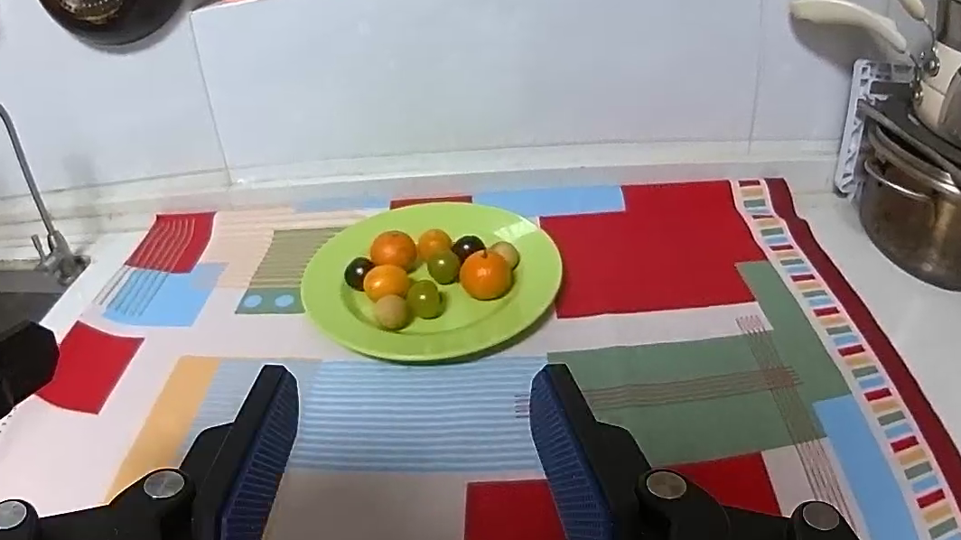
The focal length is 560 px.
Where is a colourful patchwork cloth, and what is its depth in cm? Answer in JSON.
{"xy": [659, 402], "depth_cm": 33.3}
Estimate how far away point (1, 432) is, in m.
0.35
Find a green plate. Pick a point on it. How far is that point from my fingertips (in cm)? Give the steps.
Where the fingertips would meet: at (418, 380), depth ~ 12.9 cm
Green plate: at (524, 293), depth ~ 43.3 cm
Ahead = object depth - fingertip depth = 43.3 - 12.9 = 30.4 cm
Right of the fingertips ~ 8.6 cm
Down from the fingertips ~ 1.6 cm
Distance = sqrt(ahead**2 + right**2 + down**2) = sqrt(30.4**2 + 8.6**2 + 1.6**2) = 31.6 cm
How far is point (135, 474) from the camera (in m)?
0.32
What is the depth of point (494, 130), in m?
0.56
